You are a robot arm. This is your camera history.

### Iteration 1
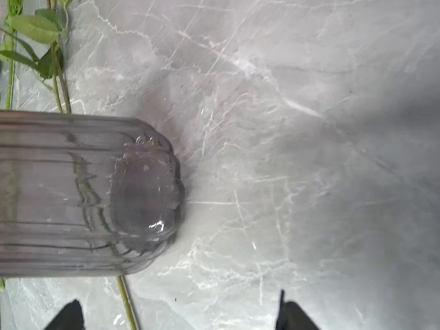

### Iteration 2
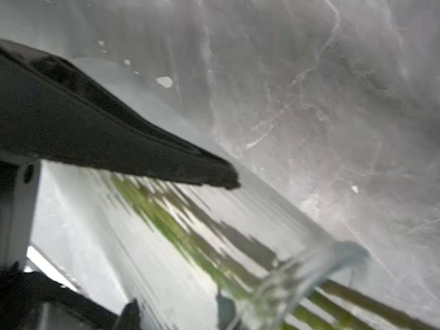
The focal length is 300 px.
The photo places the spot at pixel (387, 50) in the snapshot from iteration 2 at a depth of 9.7 inches.
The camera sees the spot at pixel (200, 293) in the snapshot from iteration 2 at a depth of 3.5 inches.
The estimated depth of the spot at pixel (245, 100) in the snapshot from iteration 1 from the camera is 7.3 inches.
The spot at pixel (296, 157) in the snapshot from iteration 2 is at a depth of 10.1 inches.
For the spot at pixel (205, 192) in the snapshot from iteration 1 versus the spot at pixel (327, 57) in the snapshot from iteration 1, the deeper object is the spot at pixel (205, 192) in the snapshot from iteration 1.
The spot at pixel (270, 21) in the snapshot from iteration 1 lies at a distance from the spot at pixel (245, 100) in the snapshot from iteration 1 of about 1.8 inches.
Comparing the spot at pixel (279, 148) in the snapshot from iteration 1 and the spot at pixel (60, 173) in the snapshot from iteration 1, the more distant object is the spot at pixel (279, 148) in the snapshot from iteration 1.
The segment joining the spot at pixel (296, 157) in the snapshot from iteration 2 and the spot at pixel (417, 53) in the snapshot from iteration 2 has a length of 4.5 inches.
